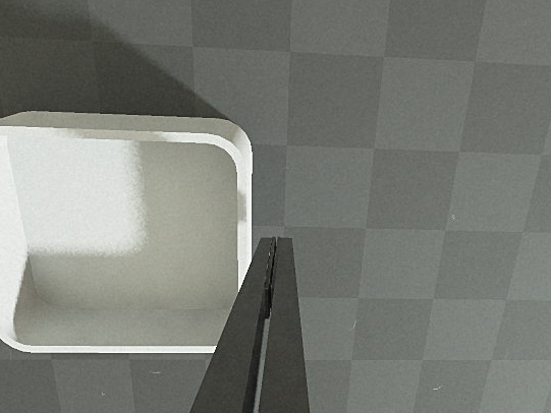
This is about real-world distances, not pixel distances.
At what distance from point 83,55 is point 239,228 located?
98 mm

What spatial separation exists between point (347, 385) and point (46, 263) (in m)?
0.173

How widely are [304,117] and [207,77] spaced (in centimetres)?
4.5

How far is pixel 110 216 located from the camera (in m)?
0.215

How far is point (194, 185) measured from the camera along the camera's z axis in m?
0.208

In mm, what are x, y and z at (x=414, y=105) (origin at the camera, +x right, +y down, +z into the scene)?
(63, -46, 196)

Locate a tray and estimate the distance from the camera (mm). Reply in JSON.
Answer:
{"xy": [107, 228], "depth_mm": 217}

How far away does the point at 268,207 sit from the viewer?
0.705 feet

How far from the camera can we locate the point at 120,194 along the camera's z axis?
21.1 centimetres

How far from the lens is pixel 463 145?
202 mm

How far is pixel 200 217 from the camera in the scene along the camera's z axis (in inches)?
8.43

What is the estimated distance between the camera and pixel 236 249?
22.0 centimetres

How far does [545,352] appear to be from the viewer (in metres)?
0.246

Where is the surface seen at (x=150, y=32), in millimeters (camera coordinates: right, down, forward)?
(-51, -72, 187)
